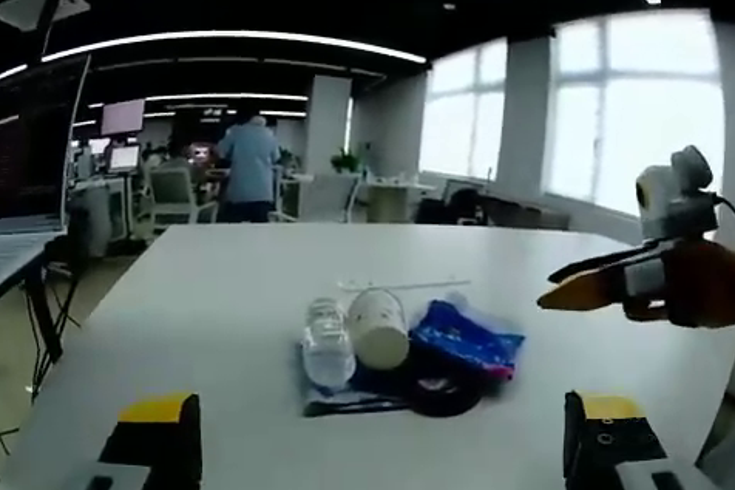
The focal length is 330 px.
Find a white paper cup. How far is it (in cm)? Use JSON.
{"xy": [375, 316], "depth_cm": 33.2}
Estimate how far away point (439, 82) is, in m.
4.21
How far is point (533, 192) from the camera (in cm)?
286.1
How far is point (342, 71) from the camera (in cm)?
521.1
